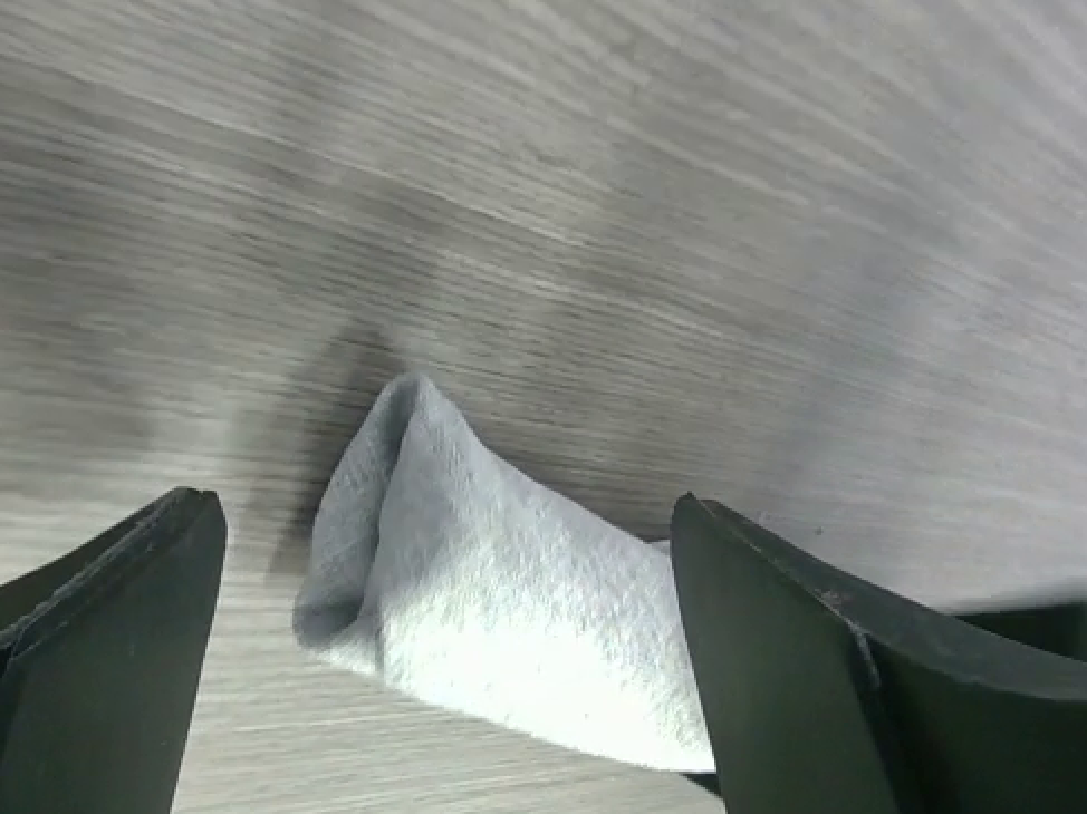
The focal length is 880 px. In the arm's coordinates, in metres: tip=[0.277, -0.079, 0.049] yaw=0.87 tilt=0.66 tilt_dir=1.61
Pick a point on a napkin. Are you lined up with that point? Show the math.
Napkin: at (487, 605)
Where the gripper would land, going straight down: (359, 429)
Offset right in the picture ≈ 0.012 m
Offset up in the picture ≈ -0.028 m
Picture right, in the arm's axes = (cos(yaw), sin(yaw)) = (cos(0.87), sin(0.87)) = (0.645, 0.764)
Picture up, in the arm's axes = (-sin(yaw), cos(yaw)) = (-0.764, 0.645)
Move = offset right × picture right + offset up × picture up = 0.012 × (0.645, 0.764) + (-0.028) × (-0.764, 0.645) = (0.029, -0.009) m
Target = tip + move = (0.277, -0.079) + (0.029, -0.009) = (0.306, -0.088) m
Distance to move = √(0.029² + (-0.009)²) = 0.030 m
Lined up (within 0.02 m)? 0.030 ≥ 0.02, so no
